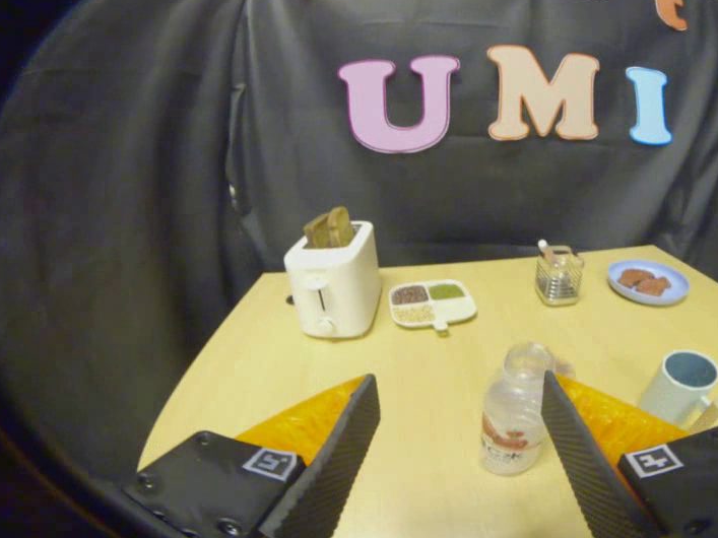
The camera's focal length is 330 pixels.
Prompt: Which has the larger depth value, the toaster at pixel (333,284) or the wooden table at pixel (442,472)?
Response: the toaster

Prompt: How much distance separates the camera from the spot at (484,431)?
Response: roughly 0.236 m

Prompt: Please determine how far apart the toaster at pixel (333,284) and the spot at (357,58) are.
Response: roughly 0.662 m

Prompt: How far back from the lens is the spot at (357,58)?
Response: roughly 0.696 m

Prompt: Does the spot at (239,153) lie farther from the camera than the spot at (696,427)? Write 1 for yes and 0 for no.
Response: 1

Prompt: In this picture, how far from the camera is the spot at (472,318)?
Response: roughly 0.549 m

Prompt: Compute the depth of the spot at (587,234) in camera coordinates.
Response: roughly 0.805 m

